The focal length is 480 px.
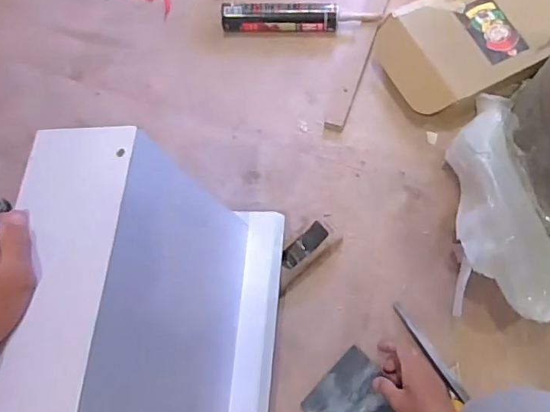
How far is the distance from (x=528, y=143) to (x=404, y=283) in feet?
0.929

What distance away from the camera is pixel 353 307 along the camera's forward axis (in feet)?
2.412

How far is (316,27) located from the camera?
88.7cm

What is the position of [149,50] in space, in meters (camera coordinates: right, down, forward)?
(-0.236, -0.298, 0.930)

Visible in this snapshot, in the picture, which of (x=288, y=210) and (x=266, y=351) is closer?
(x=266, y=351)

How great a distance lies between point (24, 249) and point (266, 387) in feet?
1.249

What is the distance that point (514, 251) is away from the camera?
642 millimetres

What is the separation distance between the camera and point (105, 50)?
0.925 m

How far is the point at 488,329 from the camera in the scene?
2.335ft

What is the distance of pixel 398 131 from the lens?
828 millimetres

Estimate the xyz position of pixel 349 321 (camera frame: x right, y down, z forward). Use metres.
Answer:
(0.116, 0.174, 0.729)

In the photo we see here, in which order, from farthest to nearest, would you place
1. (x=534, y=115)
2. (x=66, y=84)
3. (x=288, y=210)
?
(x=66, y=84), (x=288, y=210), (x=534, y=115)

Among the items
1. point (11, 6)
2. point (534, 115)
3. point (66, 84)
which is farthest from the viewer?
point (11, 6)

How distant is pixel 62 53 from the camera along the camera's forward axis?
35.89 inches

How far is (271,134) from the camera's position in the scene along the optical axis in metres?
0.837

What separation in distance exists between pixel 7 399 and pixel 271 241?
392mm

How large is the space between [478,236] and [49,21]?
2.867 ft

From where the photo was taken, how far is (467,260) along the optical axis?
0.677m

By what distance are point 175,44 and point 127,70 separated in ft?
0.336

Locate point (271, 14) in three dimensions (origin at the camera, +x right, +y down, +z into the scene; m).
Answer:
(-0.003, -0.357, 0.887)

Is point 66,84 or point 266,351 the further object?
point 66,84

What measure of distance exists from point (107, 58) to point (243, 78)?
0.260 meters

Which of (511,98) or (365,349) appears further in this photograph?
(511,98)
